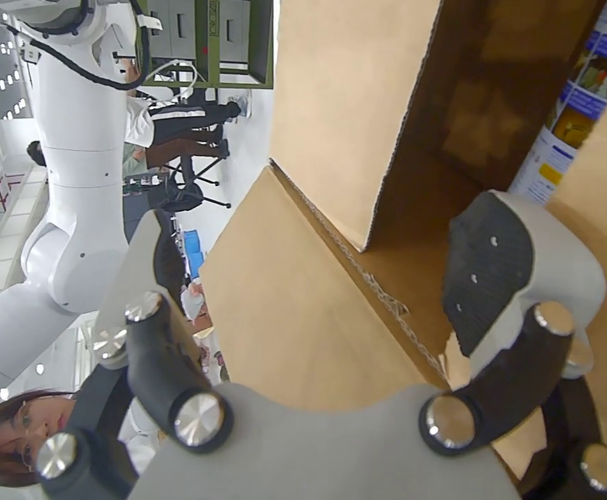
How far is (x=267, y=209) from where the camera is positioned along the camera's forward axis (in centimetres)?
25.4

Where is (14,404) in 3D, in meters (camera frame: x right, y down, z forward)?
(-0.642, 0.343, 0.808)

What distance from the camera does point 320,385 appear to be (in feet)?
0.607

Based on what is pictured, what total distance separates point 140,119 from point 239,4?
104.4 centimetres

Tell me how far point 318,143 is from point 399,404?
0.551 ft

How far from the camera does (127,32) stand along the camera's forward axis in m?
0.345

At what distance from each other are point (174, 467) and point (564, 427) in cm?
8.0

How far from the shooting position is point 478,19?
205 millimetres

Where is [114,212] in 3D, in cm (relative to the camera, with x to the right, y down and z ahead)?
(-25.4, -5.1, 46.1)

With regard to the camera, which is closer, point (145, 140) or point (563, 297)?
point (563, 297)

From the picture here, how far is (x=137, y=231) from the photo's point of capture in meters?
0.112

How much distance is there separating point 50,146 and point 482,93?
1.502ft

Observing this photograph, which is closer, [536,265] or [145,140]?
[536,265]

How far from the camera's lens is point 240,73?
1783 mm

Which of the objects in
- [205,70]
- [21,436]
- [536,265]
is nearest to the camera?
[536,265]

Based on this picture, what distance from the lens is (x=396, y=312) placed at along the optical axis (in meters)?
0.166

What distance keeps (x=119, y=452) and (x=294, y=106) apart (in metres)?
0.196

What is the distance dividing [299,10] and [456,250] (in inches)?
6.71

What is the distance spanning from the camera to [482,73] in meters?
0.220

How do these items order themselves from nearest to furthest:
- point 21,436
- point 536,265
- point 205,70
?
point 536,265, point 21,436, point 205,70

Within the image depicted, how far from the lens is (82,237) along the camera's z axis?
0.443m

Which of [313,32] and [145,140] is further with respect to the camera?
[145,140]

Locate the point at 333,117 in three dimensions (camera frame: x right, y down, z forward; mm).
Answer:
(15, -76, 182)
